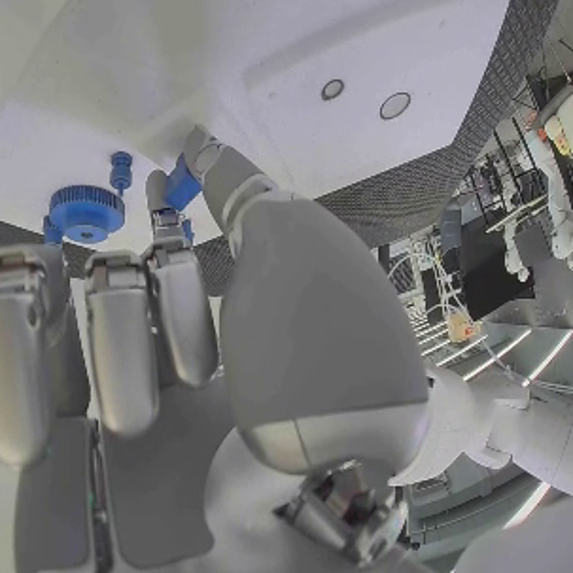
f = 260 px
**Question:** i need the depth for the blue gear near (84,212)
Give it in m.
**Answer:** about 0.143 metres

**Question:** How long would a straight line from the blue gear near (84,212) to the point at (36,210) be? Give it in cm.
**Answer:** about 5.8 centimetres

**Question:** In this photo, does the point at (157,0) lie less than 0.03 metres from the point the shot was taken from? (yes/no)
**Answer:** no

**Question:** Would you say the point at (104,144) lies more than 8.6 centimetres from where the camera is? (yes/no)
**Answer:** yes

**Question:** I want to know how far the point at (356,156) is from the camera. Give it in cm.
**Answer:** about 19.2 centimetres

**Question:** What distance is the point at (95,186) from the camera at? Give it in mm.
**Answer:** about 141 millimetres

